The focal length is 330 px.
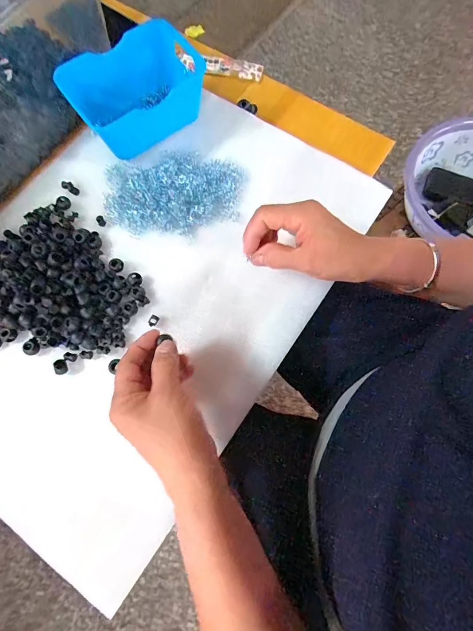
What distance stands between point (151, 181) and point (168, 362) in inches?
8.88

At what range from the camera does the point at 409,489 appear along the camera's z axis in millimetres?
290

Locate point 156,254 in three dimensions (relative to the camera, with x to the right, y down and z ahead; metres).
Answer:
(-0.092, -0.070, 0.374)

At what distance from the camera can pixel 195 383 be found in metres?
0.33

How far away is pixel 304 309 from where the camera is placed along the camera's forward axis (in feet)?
1.17

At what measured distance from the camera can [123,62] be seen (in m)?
0.38

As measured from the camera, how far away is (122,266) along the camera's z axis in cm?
36.5

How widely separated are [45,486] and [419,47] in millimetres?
1503

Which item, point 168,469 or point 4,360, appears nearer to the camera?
point 168,469

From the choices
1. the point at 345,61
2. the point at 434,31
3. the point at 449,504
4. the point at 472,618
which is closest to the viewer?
the point at 472,618

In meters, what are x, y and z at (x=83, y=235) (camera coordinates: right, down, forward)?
(-0.173, -0.090, 0.368)

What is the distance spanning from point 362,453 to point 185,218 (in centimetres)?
31.2

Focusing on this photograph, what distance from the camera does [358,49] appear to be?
3.388ft

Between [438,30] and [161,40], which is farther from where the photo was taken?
[438,30]

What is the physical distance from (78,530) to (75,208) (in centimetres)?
33.8

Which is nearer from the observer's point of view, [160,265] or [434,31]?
[160,265]

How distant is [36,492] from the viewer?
300 millimetres

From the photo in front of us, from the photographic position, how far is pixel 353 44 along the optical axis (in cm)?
100.2

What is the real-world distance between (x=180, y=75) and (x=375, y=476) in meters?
0.49

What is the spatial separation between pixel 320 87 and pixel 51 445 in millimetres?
1181

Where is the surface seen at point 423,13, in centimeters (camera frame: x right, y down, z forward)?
(64.5, -104.2, 112.6)

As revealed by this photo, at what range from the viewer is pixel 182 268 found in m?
0.37

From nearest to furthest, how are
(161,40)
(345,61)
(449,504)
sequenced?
(449,504) < (161,40) < (345,61)
